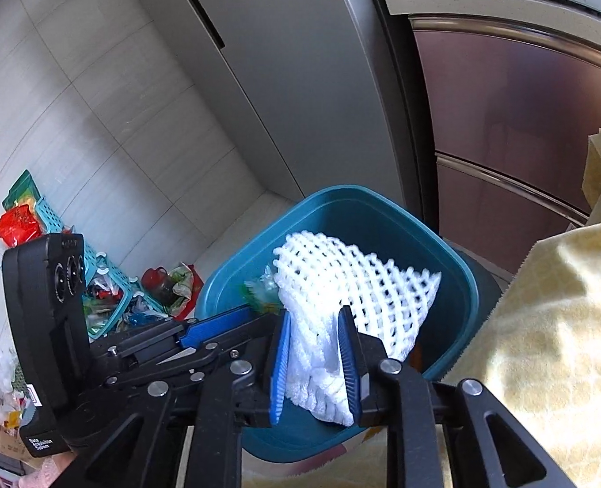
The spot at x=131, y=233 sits 42.0 in from the camera.
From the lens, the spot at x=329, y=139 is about 26.8 in away.
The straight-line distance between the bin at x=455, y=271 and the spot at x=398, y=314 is 2.4 in.
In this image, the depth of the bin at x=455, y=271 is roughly 6.3 in.
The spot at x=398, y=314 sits 5.3 in from the camera.
